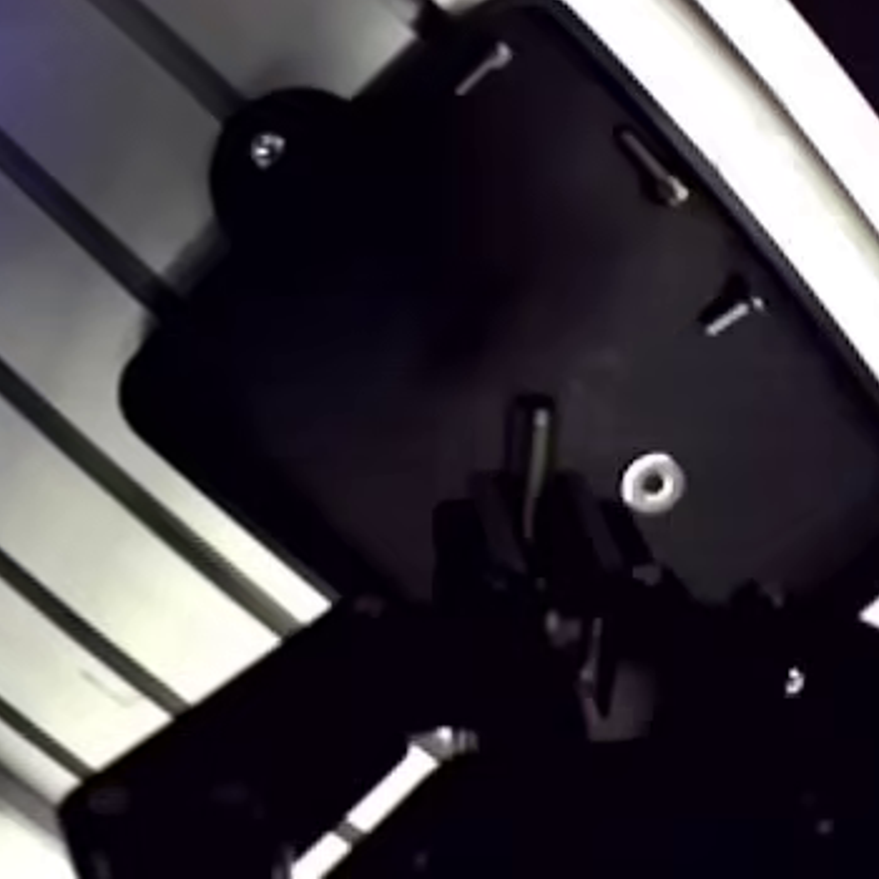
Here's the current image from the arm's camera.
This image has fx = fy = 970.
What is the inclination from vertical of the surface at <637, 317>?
90°

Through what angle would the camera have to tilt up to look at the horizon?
68°

